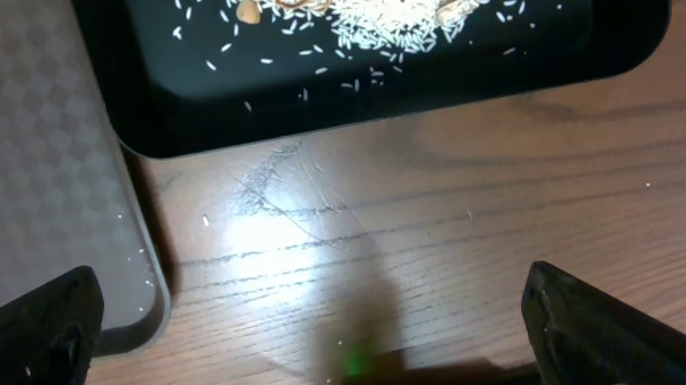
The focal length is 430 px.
my fingertips and the black tray at pixel (x=149, y=108), less than 20 in apart? (Y/N)
Answer: Y.
